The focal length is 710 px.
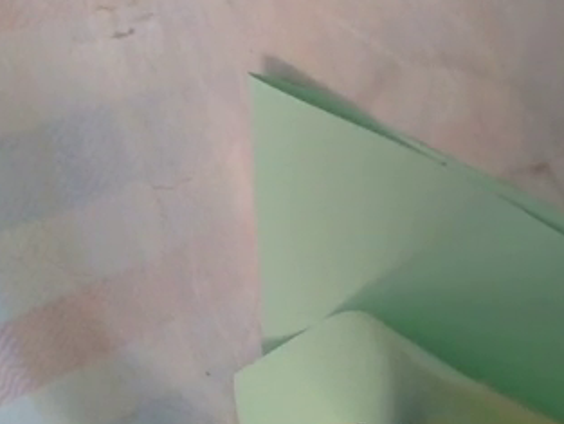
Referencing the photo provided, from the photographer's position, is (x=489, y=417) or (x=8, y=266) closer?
(x=489, y=417)

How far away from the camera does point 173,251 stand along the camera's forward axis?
0.449 feet

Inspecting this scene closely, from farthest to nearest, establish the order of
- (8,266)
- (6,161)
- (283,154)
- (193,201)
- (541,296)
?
1. (8,266)
2. (6,161)
3. (193,201)
4. (283,154)
5. (541,296)

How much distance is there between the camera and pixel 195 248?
12.9 centimetres

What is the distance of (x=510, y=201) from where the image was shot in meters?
0.066

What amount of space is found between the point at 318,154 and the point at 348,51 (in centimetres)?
1.6

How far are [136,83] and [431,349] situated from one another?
6.9cm

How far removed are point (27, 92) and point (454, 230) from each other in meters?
0.128

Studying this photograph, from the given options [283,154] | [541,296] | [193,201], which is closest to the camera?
[541,296]

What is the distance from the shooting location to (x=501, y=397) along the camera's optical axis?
0.249 ft

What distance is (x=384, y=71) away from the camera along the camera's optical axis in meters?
0.073

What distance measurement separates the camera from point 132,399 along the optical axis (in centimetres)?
19.7

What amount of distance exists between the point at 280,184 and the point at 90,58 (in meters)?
0.056

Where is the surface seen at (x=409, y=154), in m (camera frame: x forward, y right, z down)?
(0.075, 0.014, -0.006)

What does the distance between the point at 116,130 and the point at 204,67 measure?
1.60 inches

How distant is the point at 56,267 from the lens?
0.687ft

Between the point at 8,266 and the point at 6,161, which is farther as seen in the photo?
the point at 8,266

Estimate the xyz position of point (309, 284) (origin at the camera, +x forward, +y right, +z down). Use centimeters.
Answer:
(10.2, 0.4, 1.0)

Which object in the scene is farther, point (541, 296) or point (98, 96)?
point (98, 96)

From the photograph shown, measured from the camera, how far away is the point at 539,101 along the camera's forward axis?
0.059 metres

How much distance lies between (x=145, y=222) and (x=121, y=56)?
0.034 metres

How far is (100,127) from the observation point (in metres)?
0.143

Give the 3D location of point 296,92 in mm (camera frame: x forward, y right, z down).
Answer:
(88, 2, -15)
